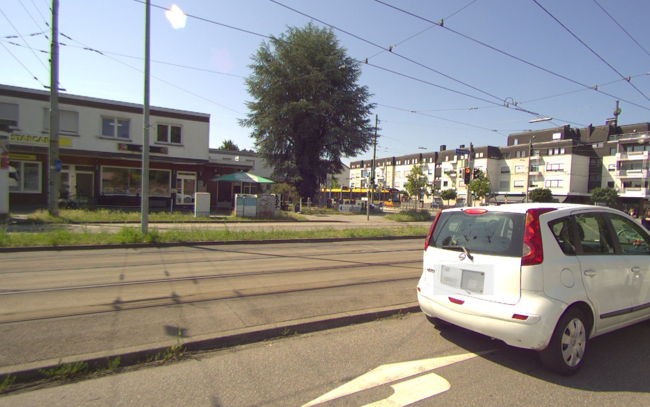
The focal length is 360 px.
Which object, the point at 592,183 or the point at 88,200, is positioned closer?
the point at 88,200

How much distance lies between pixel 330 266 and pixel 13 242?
287 inches

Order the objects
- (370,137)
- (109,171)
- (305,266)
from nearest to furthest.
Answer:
(305,266) < (109,171) < (370,137)

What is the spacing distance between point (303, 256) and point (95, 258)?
4.51m

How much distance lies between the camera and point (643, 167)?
181ft

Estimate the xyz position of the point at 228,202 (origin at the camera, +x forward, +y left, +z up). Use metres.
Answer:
(25.00, 6.67, 0.04)

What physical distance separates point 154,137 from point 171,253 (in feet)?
77.6

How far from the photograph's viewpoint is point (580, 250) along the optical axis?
383cm

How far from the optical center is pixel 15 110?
856 inches

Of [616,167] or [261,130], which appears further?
[616,167]

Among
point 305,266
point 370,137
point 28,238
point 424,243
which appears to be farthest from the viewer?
point 370,137

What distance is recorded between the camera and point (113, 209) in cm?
2171

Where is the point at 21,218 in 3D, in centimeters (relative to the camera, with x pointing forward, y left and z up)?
(1603, 1327, -64)

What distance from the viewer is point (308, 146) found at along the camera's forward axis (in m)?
37.7

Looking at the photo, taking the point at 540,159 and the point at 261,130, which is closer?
the point at 261,130

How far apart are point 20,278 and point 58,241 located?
11.1 ft

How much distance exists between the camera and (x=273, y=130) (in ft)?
115

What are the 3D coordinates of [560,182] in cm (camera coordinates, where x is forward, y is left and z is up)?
(6162, -4113, 352)

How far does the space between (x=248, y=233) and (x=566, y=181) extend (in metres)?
66.6

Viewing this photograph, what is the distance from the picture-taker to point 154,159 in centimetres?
2711

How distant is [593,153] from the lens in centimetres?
6254

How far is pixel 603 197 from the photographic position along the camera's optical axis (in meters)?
56.5

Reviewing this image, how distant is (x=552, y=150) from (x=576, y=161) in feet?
14.2
